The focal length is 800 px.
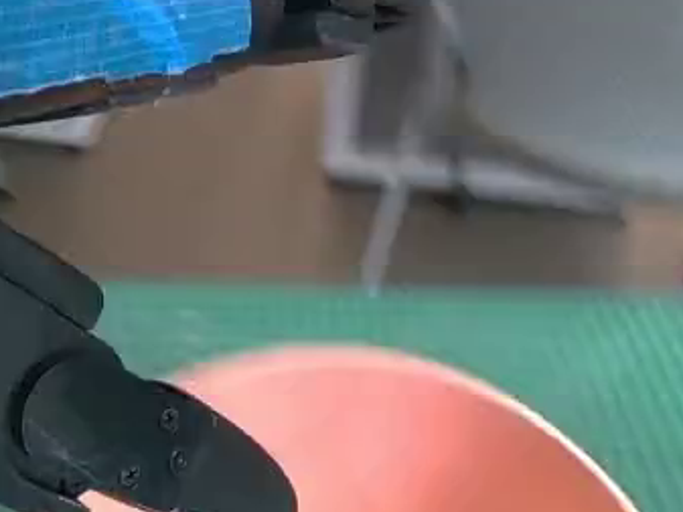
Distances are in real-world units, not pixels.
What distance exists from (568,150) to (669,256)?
63.6 cm

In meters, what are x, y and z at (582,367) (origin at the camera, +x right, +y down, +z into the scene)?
(0.125, 0.058, 0.436)

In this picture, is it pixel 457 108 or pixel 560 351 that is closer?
pixel 560 351

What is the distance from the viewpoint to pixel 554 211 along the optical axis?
165.6cm

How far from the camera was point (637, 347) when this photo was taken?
17.73 inches

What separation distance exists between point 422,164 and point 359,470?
134.0 centimetres

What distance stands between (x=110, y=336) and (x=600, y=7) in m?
0.723

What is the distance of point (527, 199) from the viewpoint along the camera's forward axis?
164.9cm

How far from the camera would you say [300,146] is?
1.796m

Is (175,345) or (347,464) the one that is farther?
(175,345)

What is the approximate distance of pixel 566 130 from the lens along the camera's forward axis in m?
1.031

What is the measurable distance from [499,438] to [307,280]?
3.857 ft

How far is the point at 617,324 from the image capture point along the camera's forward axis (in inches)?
18.15

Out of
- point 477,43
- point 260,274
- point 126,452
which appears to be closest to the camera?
point 126,452

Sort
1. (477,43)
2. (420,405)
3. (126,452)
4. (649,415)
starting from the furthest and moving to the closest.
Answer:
(477,43)
(649,415)
(420,405)
(126,452)

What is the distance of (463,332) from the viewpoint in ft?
1.469

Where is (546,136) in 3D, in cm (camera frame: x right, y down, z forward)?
(26.1, -15.5, 105.0)

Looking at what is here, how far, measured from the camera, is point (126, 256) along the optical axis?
1478 mm

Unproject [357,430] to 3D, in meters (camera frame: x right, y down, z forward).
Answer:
(0.006, 0.067, 0.316)

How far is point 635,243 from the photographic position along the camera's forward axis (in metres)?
1.597

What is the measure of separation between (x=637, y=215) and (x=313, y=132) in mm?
709

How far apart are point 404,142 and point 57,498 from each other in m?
1.111

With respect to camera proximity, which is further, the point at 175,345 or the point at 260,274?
the point at 260,274
